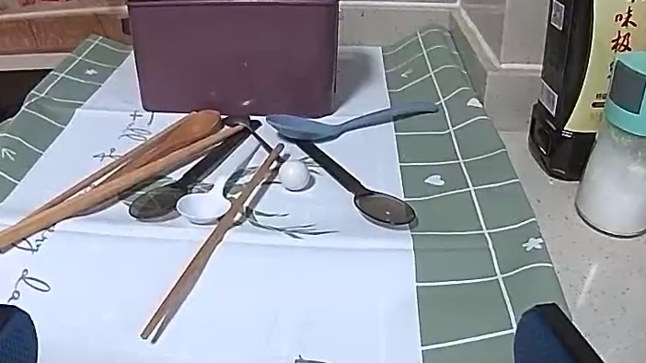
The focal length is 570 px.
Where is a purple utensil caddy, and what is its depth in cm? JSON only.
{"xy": [214, 46], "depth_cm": 48.3}
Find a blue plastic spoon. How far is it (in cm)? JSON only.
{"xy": [291, 125], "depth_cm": 47.4}
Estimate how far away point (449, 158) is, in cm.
42.9
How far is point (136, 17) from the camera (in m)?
0.482
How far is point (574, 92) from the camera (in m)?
0.368
